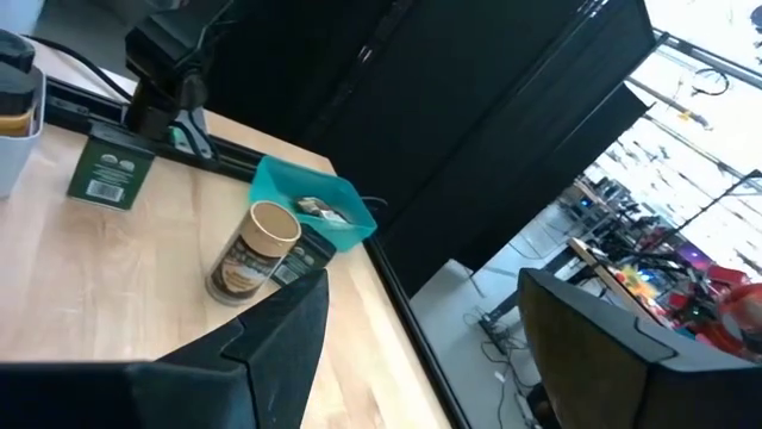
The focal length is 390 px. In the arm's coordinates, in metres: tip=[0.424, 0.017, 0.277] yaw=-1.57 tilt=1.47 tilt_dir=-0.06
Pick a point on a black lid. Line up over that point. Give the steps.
Black lid: at (17, 82)
Going straight down, the gripper lands: below the image
Gap right in the image ≈ -0.265 m
Gap up in the image ≈ 0.227 m
Image right, in the arm's axes = (cos(yaw), sin(yaw)) = (cos(-1.57), sin(-1.57)) = (0.001, -1.000)
Image up, in the arm's axes = (-sin(yaw), cos(yaw)) = (1.000, 0.001)
Move = gap right × image right + gap up × image up = -0.265 × (0.001, -1.000) + 0.227 × (1.000, 0.001) = (0.227, 0.265) m
Goal = tip + move = (0.424, 0.017) + (0.227, 0.265) = (0.651, 0.282) m
Length of the move = √(0.227² + 0.265²) = 0.349 m
Lined up before moving (within 0.02 m)? 0.349 ≥ 0.02, so no
